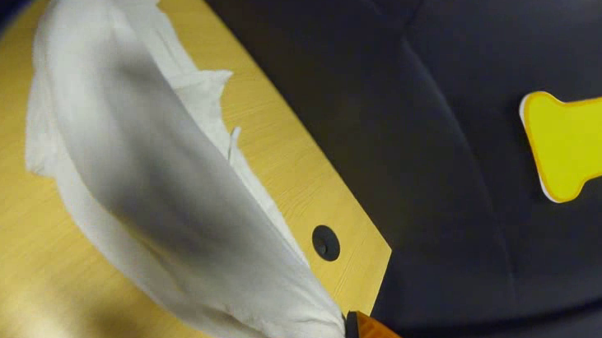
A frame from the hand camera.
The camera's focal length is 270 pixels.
(1) What depth would a depth sensor at the camera report for the spot at pixel (x=449, y=125)?
Solution: 28 cm.
(2) What depth would a depth sensor at the camera report for the spot at pixel (x=198, y=34)?
Solution: 37 cm.
(3) What depth would a depth sensor at the camera report for the spot at pixel (x=502, y=189)?
Solution: 27 cm.
(4) What depth would a depth sensor at the camera report for the spot at pixel (x=487, y=250)?
Solution: 32 cm.
